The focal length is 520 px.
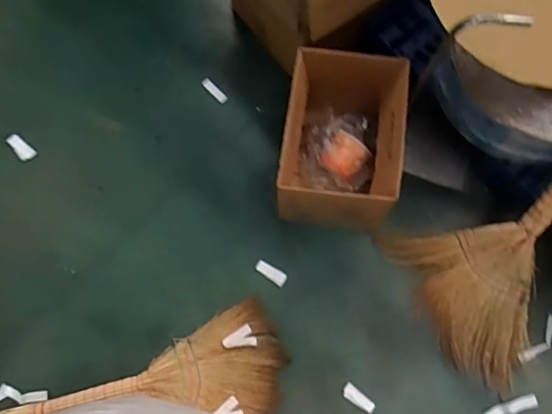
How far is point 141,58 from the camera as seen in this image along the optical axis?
67.30 inches

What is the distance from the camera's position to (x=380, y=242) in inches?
53.68

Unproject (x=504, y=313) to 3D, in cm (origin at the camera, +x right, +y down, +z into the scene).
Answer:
(57.9, 27.0, 132.6)

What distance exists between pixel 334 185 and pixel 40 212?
0.840 meters

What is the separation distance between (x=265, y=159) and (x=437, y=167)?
48.8 centimetres

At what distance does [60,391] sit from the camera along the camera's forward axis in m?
1.349

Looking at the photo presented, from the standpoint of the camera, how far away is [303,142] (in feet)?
4.647

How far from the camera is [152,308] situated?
1.418m

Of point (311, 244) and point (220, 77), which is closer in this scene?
point (311, 244)

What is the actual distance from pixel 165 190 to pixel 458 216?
82.7 cm

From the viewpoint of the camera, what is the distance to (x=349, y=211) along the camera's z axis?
52.02 inches

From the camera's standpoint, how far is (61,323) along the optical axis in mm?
1407

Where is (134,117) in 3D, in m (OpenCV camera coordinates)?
(-0.424, -0.268, 1.547)

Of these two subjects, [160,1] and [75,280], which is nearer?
[75,280]

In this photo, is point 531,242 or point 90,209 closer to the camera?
point 531,242

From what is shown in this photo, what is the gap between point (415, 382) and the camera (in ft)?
4.403

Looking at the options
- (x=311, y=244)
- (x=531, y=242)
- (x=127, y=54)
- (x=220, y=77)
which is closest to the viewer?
(x=531, y=242)

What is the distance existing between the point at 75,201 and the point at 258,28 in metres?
0.733

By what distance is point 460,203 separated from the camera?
146.4 cm

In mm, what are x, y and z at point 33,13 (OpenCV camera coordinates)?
(-864, -688, 1833)

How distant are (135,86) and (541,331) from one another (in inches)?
53.98

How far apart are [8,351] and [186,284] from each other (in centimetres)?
50.3

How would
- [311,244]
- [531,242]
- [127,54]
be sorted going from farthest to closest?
1. [127,54]
2. [311,244]
3. [531,242]
